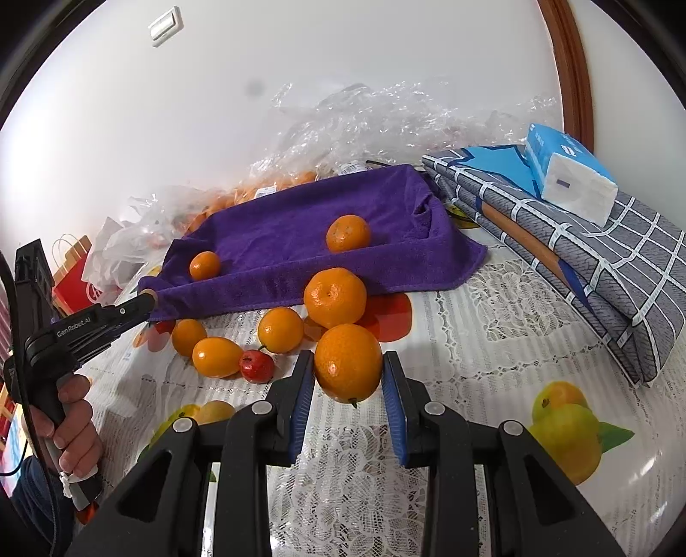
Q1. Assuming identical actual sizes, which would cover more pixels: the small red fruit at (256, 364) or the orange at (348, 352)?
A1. The orange

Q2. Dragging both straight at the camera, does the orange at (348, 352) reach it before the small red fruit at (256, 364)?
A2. Yes

